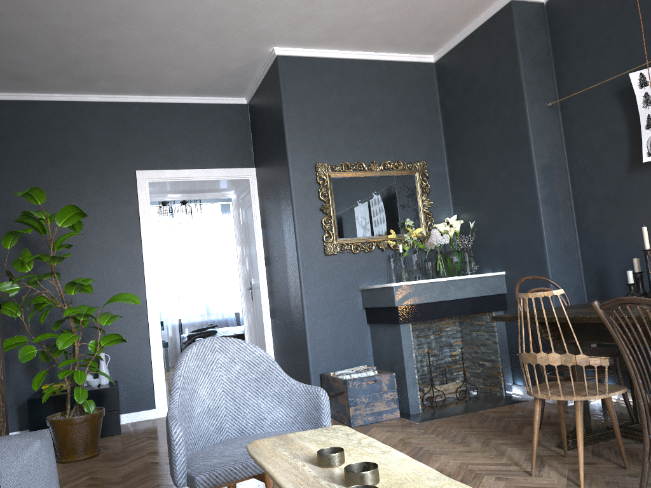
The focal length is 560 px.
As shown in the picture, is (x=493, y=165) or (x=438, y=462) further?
(x=493, y=165)

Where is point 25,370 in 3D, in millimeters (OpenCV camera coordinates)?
(-2556, 1003, 4797)

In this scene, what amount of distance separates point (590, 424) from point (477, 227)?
2.08 metres

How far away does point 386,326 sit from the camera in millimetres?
4376

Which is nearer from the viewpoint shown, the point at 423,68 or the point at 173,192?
the point at 423,68

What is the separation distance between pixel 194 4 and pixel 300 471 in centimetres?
348

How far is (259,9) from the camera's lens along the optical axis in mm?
4000

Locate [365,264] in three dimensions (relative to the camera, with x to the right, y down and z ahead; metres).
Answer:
(0.34, 0.09, 4.73)

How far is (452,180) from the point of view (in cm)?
505

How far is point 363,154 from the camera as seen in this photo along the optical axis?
483 cm

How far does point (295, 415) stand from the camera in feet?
7.54

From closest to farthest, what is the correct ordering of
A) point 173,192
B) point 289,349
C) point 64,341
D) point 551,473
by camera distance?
point 551,473 → point 64,341 → point 289,349 → point 173,192

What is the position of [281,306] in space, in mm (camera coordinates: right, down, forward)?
(-401, 487, 5117)

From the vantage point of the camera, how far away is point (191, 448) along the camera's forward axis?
2.11m

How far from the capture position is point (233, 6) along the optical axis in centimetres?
393

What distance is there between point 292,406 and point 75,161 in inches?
150

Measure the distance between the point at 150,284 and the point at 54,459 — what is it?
11.3 ft

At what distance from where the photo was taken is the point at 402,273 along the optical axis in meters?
4.61

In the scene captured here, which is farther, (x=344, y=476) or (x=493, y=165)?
(x=493, y=165)

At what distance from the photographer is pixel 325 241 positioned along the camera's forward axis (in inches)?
181

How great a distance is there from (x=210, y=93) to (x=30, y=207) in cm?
194

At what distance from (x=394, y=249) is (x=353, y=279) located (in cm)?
45

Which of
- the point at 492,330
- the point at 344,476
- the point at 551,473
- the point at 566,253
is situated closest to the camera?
the point at 344,476
